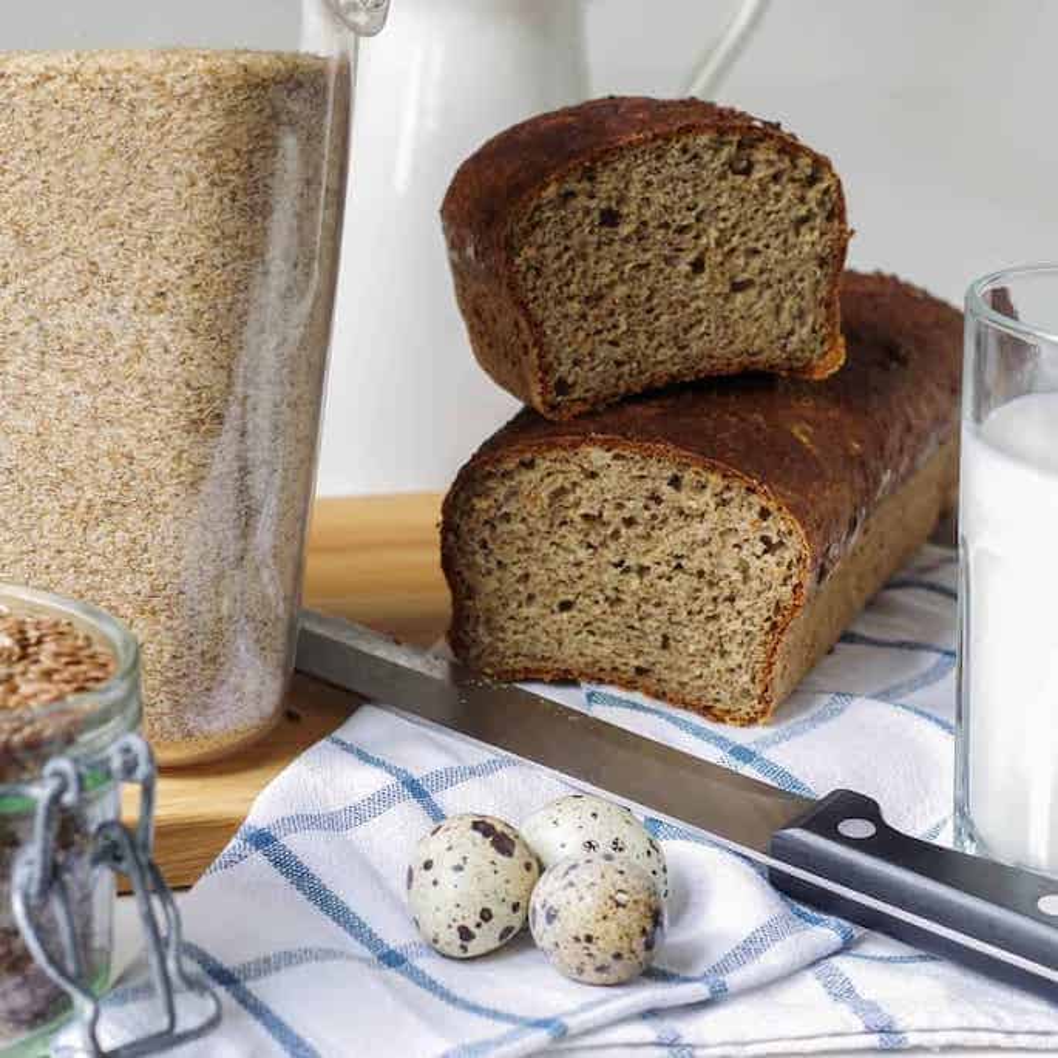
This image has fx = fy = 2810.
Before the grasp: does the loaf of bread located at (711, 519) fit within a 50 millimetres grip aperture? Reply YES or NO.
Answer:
NO
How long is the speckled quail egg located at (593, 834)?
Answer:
31 millimetres
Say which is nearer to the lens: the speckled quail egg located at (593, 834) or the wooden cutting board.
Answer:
The speckled quail egg
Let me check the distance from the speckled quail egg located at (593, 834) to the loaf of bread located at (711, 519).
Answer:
125 millimetres
